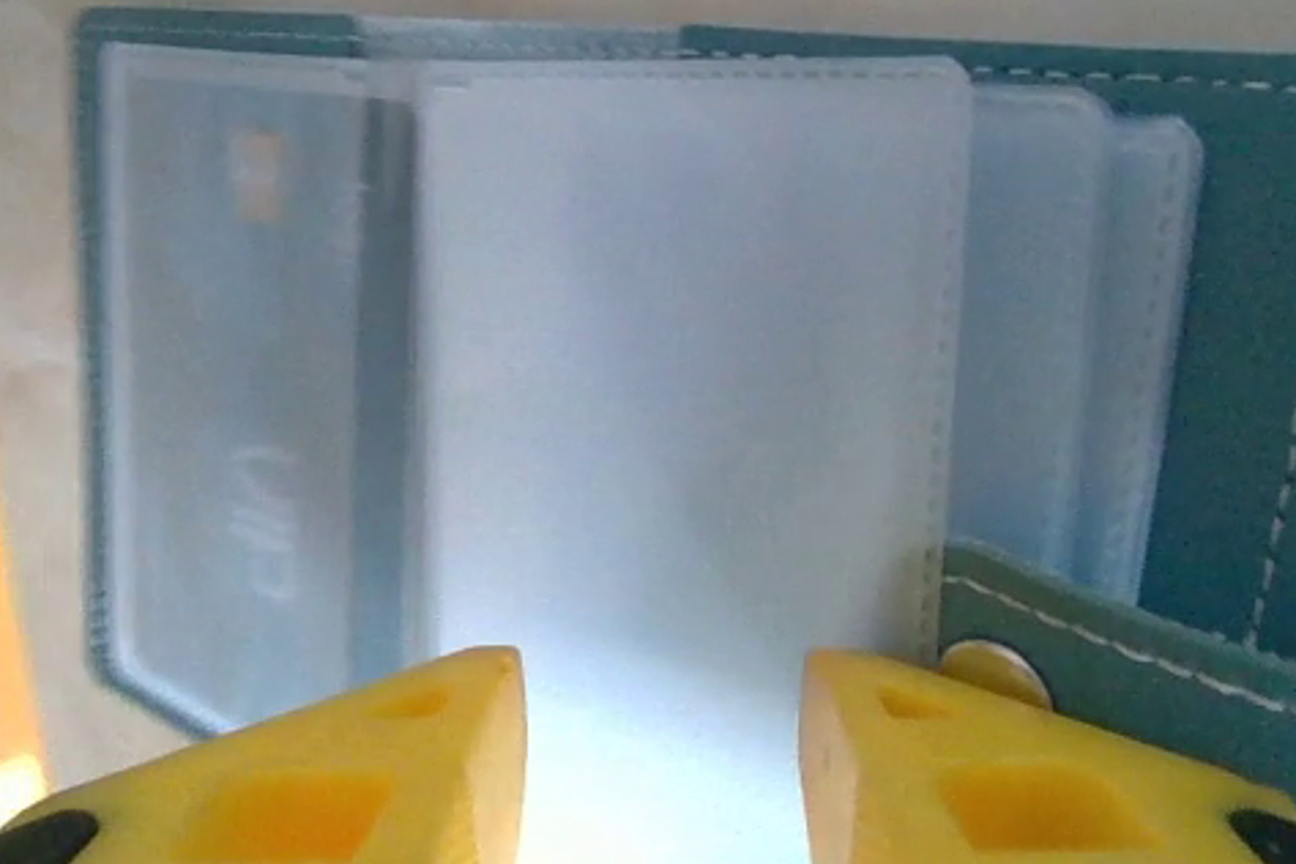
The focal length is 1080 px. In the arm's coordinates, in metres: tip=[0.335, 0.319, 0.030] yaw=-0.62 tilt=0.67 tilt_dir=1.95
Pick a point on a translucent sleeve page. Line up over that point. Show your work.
Translucent sleeve page: pixel (690, 367)
Spot straight below the gripper: (714, 667)
Gap right in the image ≈ -0.002 m
Gap up in the image ≈ 0.028 m
Image right, in the arm's axes = (cos(yaw), sin(yaw)) = (cos(-0.62), sin(-0.62)) = (0.814, -0.581)
Image up, in the arm's axes = (-sin(yaw), cos(yaw)) = (0.581, 0.814)
Move = gap right · image right + gap up · image up = -0.002 · (0.814, -0.581) + 0.028 · (0.581, 0.814) = (0.015, 0.024) m
Goal = tip + move = (0.335, 0.319) + (0.015, 0.024) = (0.350, 0.343) m
Length of the move = √(0.015² + 0.024²) = 0.028 m
Already lined up (within 0.02 m)? 0.028 ≥ 0.02, so no
